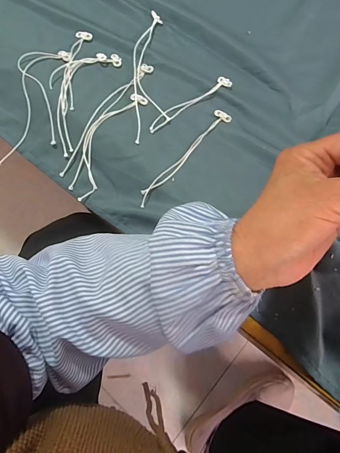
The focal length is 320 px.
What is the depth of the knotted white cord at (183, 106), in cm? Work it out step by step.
Endpoints: (149, 128), (230, 80)
Real size ≈ 12.6 cm
Size in the image = √((230 - 149)² + (128 - 80)²) = 94 px
Depth = focal length · real size / size in the image = 320 · 12.6 / 94 = 42.9 cm
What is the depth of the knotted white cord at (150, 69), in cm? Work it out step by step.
Endpoints: (154, 11), (137, 144)
Real size ≈ 18.6 cm
Size in the image = √((154 - 137)² + (144 - 11)²) = 134 px
Depth = focal length · real size / size in the image = 320 · 18.6 / 134 = 44.4 cm
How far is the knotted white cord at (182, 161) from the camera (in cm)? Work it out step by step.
Endpoints: (141, 199), (228, 114)
Real size ≈ 15.2 cm
Size in the image = √((228 - 141)² + (199 - 114)²) = 122 px
Depth = focal length · real size / size in the image = 320 · 15.2 / 122 = 39.9 cm
